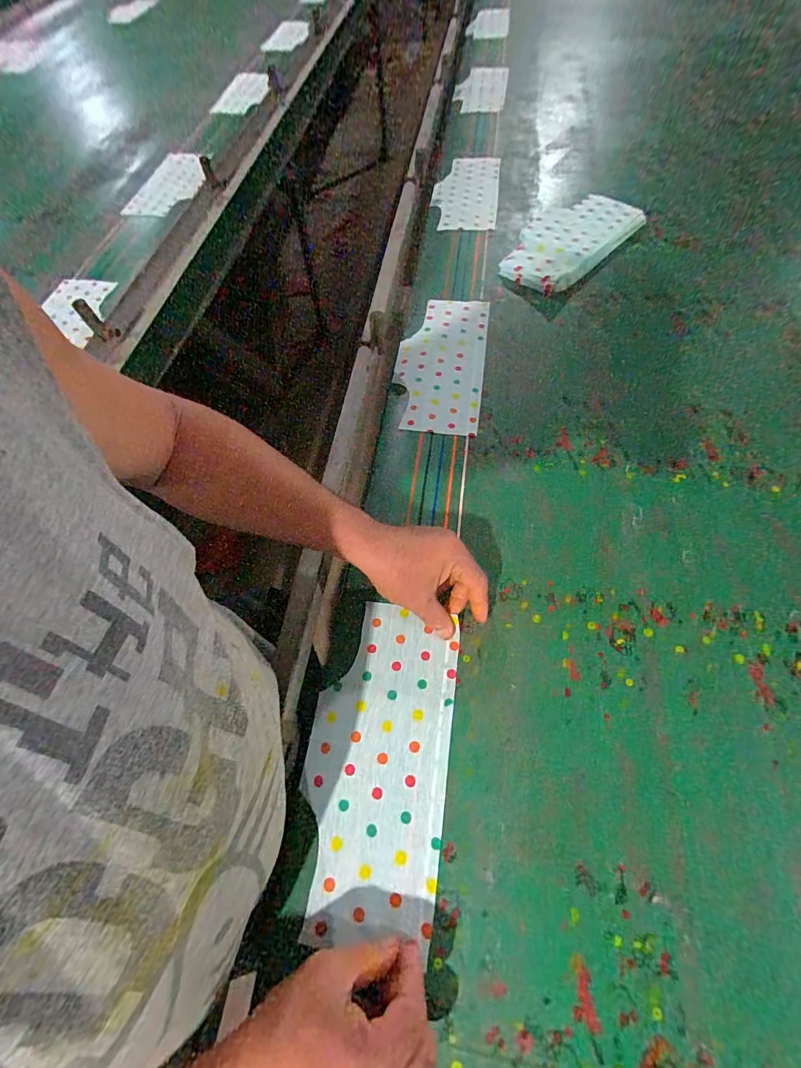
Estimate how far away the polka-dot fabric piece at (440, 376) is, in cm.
61.6
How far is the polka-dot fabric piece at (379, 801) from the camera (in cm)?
39.2
